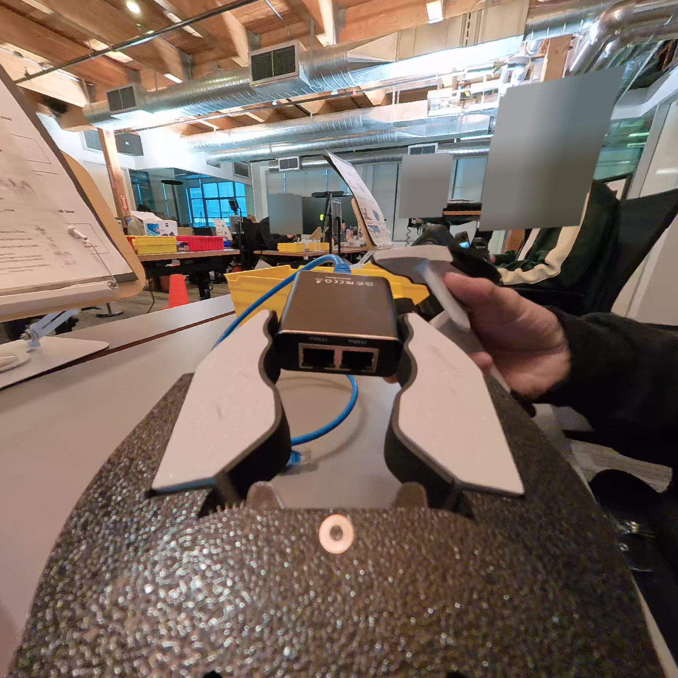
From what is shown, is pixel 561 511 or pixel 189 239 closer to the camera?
pixel 561 511

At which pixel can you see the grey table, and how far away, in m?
(91, 403), 0.305 m

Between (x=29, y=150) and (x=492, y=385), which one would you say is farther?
(x=29, y=150)

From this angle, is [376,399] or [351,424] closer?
[351,424]

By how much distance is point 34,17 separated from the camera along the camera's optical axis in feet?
11.758

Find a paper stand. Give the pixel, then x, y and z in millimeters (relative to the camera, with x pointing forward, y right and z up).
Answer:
(55, 227), at (371, -370, 145)

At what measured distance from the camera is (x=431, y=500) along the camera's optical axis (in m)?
0.068

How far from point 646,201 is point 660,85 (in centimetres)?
441.2

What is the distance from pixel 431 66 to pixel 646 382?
410.7 cm

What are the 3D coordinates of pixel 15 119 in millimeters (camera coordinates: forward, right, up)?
(376, -428, 291)

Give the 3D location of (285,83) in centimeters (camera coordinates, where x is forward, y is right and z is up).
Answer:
(336.3, -62.8, 301.7)

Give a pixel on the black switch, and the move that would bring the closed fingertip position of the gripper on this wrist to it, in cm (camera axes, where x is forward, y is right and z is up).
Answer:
[339, 315], offset (-2.2, 0.1, -0.1)

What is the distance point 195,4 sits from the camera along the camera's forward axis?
3099mm

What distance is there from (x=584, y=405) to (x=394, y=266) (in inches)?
8.57

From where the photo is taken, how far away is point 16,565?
156 mm

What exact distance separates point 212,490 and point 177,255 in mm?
2055

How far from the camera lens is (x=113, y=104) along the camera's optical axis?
429.3 cm

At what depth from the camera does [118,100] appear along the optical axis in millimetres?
4251

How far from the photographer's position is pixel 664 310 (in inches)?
117.57

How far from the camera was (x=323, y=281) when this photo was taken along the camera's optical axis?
0.468 ft
